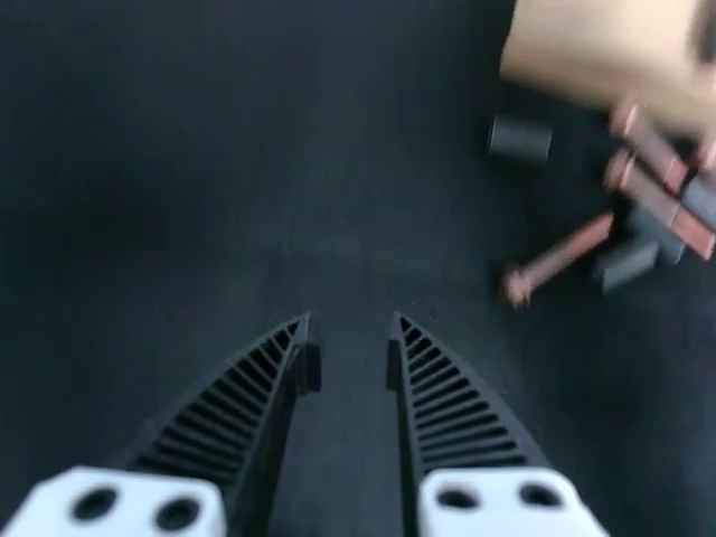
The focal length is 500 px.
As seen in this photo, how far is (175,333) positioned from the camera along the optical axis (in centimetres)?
29.3

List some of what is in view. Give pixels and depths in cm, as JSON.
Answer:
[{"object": "reddish bolts", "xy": [559, 255], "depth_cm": 29.1}]

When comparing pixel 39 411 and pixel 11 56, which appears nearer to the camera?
pixel 39 411

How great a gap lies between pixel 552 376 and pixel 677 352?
7.1cm

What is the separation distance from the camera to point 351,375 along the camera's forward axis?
28.4 centimetres

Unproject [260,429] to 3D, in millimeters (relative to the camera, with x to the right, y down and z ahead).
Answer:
(-18, 29, 92)

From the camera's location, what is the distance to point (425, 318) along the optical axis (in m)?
0.290

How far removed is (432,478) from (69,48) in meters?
0.376

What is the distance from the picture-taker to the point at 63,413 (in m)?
0.283

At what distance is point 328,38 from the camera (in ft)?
1.117

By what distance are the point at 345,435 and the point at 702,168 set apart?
25.2 centimetres

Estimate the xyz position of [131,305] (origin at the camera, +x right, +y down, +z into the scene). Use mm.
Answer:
(-133, 22, 297)

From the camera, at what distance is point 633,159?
29.6cm

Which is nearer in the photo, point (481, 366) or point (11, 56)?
point (481, 366)

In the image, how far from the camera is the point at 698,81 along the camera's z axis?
0.299 meters

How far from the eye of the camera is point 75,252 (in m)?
0.306

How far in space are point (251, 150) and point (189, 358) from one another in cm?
13.3
